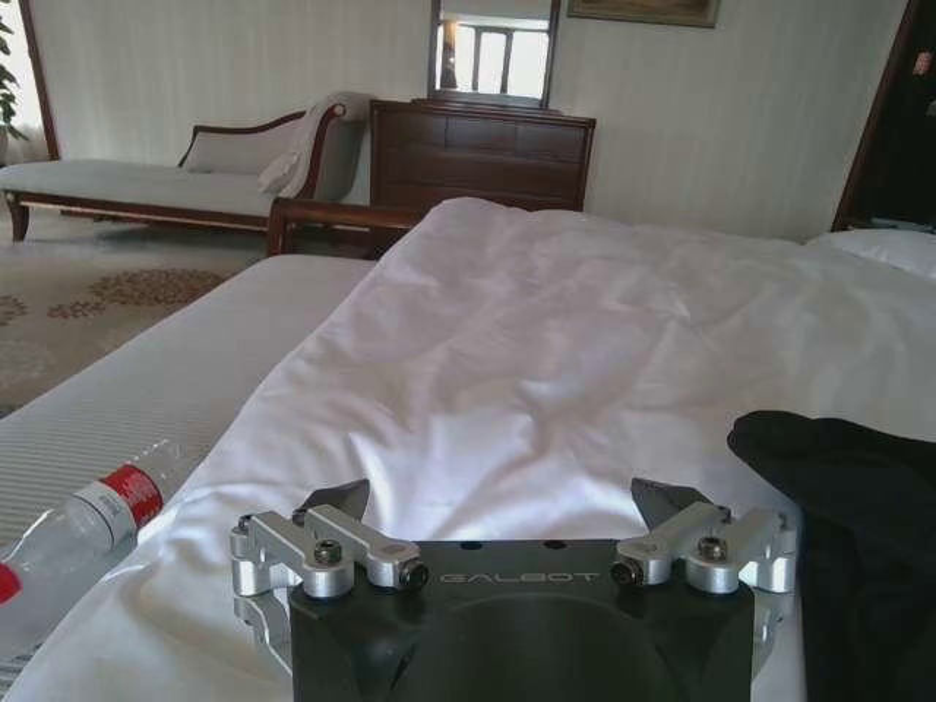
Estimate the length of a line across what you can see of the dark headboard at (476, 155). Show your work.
Physical span: about 114.3 cm
Edge pixels: (372, 155), (590, 155)
Span in pixels = 590 - 372 = 218 px
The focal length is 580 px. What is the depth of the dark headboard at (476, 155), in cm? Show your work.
Depth = focal length * physical span / span in pixels = 580 * 114.3 / 218 = 304.1 cm
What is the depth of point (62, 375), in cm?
179.9
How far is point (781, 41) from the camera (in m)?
3.114
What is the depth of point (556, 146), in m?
2.973
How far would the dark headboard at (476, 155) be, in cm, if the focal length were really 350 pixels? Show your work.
Depth = focal length * physical span / span in pixels = 350 * 114.3 / 218 = 183.5 cm
